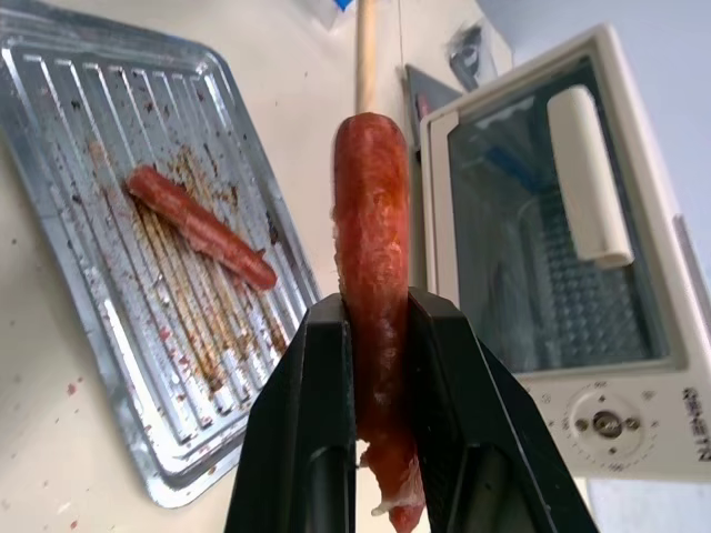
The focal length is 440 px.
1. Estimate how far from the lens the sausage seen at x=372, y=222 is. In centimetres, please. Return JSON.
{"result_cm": 8.6}
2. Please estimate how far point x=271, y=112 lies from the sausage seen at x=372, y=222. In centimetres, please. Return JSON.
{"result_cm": 24.6}
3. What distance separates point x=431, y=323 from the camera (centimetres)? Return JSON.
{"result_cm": 7.4}
